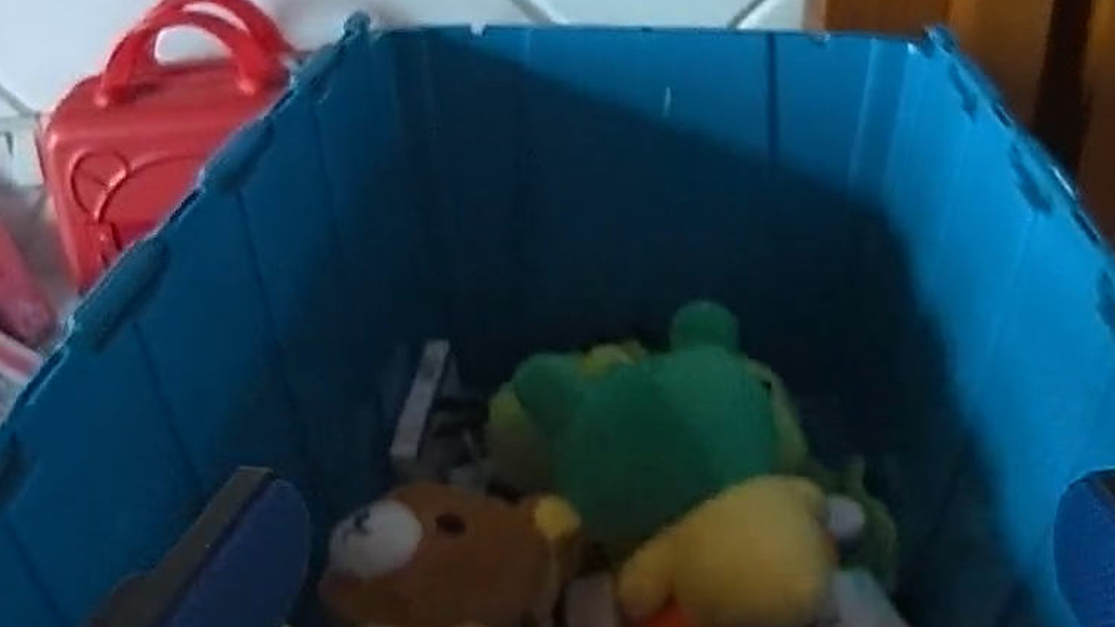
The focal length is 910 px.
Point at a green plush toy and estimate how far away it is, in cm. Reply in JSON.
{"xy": [646, 437], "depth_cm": 45.2}
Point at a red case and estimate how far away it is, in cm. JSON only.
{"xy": [123, 143], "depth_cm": 62.8}
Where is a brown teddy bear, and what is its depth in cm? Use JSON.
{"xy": [443, 583], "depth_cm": 36.5}
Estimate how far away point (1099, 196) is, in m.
0.856
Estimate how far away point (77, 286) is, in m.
0.675
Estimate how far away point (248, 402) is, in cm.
37.8
